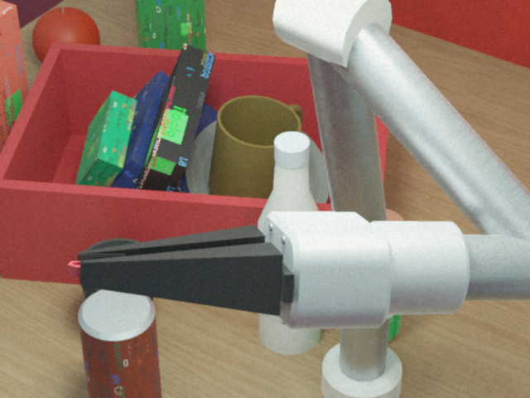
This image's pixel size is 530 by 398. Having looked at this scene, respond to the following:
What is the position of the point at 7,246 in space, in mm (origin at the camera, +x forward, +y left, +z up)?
(1276, 258, -48)

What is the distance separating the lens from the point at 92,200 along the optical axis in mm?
1224

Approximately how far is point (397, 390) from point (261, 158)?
262 millimetres

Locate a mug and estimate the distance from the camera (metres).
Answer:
(245, 160), 1.251 metres

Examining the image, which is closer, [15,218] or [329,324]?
[329,324]

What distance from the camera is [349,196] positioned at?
986 mm

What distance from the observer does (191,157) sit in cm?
132.7

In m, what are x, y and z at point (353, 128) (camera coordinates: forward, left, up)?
(0.929, -0.064, 0.051)

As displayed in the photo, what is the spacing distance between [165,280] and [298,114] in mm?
590

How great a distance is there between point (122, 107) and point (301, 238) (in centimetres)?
59.0

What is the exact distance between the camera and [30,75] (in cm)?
159.4

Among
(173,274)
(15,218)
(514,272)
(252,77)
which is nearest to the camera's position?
(173,274)

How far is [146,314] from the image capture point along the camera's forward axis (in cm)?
109.1

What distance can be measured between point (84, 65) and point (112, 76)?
3.3cm

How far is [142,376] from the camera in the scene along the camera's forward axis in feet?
3.644

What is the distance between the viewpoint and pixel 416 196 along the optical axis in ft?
4.616

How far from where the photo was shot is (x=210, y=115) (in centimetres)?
141.5

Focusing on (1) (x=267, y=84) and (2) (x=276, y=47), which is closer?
(1) (x=267, y=84)
